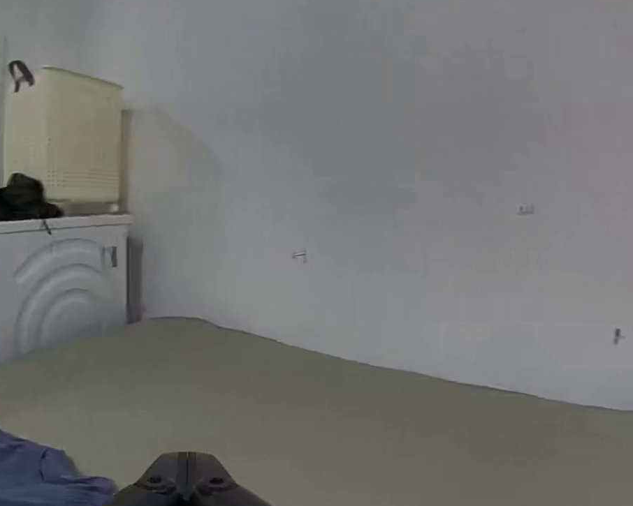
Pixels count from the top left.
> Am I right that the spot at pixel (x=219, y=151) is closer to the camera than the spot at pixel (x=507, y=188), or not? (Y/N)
N
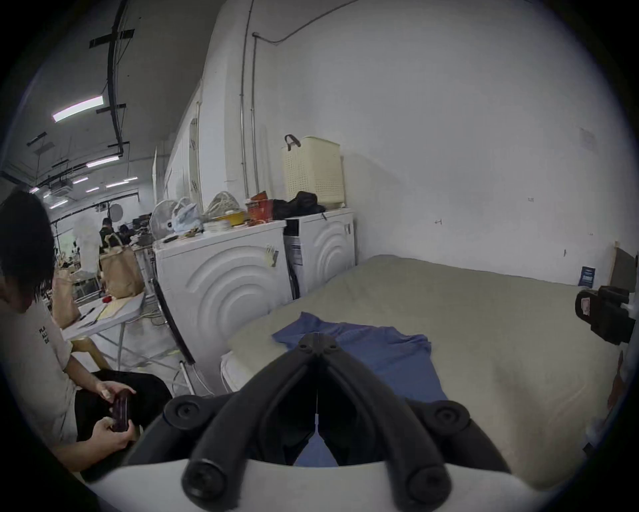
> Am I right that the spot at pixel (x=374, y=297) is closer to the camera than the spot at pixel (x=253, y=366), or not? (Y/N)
N
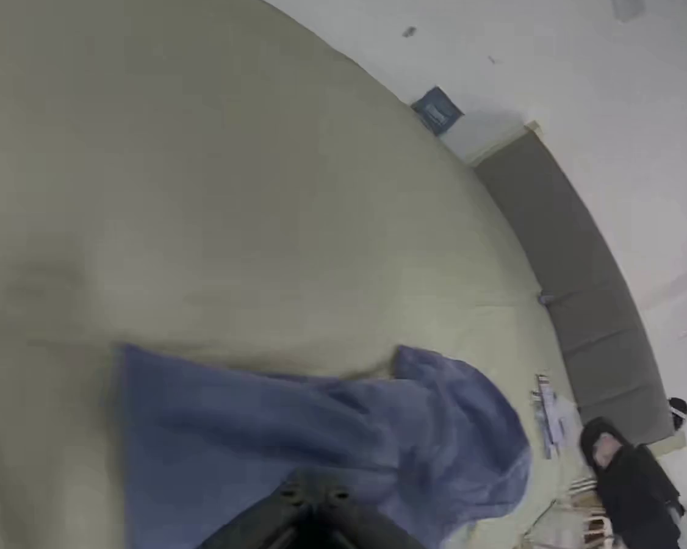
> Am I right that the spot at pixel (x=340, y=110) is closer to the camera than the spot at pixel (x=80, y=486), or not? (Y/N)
N
